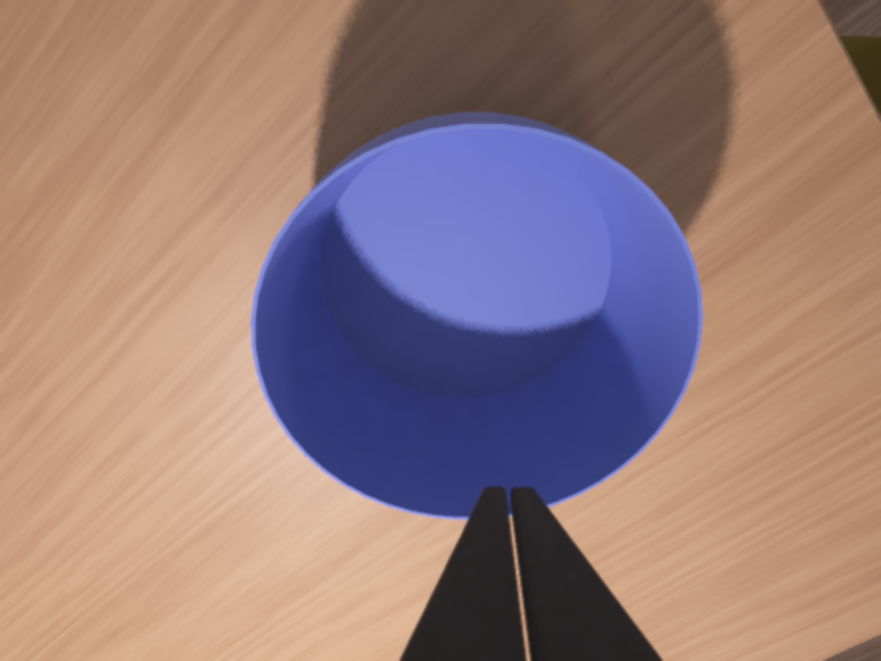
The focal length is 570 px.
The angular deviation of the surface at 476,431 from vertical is 12°.
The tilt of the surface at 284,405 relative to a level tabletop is 89°.
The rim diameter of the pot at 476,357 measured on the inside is 6.3 in.
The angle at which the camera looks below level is 62°.
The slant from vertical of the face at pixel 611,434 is 2°.
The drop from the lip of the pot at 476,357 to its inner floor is 2.9 in.
